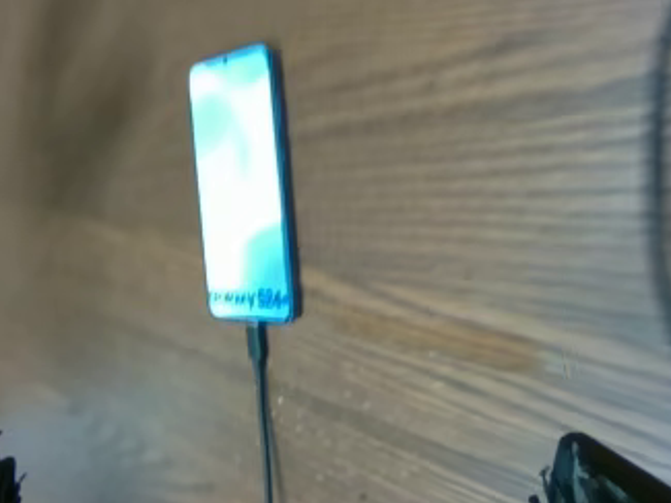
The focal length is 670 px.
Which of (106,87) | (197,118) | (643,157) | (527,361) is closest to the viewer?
(643,157)

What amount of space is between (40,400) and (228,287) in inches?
12.48

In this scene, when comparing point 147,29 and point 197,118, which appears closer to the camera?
point 197,118

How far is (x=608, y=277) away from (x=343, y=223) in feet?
0.443

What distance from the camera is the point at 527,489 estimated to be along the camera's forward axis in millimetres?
307

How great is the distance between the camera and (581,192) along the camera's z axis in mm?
276

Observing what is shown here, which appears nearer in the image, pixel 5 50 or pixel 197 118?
pixel 197 118

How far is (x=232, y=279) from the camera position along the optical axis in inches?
15.90

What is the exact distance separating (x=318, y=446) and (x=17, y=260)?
1.259 ft

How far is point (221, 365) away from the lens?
1.427 feet

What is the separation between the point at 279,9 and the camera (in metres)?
0.369

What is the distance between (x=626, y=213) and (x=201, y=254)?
26.3 cm

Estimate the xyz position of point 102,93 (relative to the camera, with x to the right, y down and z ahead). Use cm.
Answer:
(-17.8, -12.0, 49.3)

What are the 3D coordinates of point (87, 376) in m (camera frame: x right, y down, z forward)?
(-0.207, 0.104, 0.550)

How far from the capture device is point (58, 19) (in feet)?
1.716

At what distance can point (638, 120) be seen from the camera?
25.9 centimetres

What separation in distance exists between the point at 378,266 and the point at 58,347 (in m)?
0.362

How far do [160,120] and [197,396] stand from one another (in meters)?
0.190

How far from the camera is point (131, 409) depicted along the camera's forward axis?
0.512 metres

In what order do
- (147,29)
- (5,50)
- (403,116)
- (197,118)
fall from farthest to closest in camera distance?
(5,50) > (147,29) > (197,118) > (403,116)

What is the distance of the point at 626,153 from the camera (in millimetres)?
263

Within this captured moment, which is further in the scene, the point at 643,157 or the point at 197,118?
the point at 197,118

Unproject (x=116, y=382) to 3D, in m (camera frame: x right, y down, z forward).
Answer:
(-0.173, 0.103, 0.522)
